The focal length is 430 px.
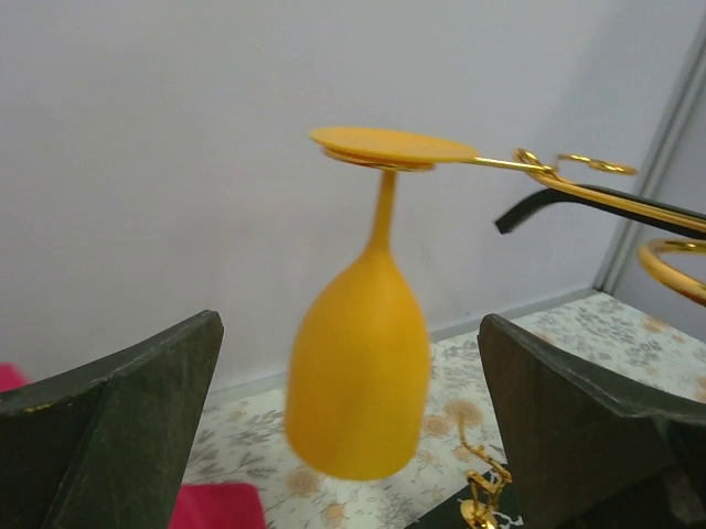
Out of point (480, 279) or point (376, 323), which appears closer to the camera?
point (376, 323)

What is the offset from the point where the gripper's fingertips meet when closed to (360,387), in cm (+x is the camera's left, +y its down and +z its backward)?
(-0.6, 3.7, -5.4)

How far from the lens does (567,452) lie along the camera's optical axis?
3.51 inches

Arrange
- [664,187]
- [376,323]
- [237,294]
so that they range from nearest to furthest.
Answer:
[376,323]
[237,294]
[664,187]

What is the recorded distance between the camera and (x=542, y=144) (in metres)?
0.563

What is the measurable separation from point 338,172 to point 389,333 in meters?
0.250

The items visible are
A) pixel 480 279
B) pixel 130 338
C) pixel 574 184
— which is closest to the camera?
pixel 574 184

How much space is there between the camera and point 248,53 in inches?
12.92

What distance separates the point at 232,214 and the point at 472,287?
37.4 cm

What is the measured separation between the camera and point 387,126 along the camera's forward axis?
0.424m

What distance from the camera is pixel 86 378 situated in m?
0.087

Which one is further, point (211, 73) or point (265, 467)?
point (265, 467)

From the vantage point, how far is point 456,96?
1.487 ft

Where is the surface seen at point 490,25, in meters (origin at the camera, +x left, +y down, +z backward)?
(-0.139, -0.252, -0.438)

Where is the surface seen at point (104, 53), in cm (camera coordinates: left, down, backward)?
(16.7, -14.4, -28.1)

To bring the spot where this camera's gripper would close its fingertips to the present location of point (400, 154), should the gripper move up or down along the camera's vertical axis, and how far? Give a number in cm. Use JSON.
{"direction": "up", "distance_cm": 6.3}

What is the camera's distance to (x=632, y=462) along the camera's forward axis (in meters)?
0.068

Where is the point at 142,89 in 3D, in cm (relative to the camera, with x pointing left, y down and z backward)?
(15.1, -12.8, -30.2)

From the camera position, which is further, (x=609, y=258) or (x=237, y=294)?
(x=609, y=258)

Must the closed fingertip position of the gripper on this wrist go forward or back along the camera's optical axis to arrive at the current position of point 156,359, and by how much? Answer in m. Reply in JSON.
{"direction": "back", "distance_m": 0.046}

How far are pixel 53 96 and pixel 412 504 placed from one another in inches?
15.69

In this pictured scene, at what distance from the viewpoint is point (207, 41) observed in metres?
0.310

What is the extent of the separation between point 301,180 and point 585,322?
518 mm

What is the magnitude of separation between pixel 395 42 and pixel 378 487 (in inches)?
15.51

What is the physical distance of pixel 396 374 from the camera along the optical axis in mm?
205

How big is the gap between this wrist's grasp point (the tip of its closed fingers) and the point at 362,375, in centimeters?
6.1

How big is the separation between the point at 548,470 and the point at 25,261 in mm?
359
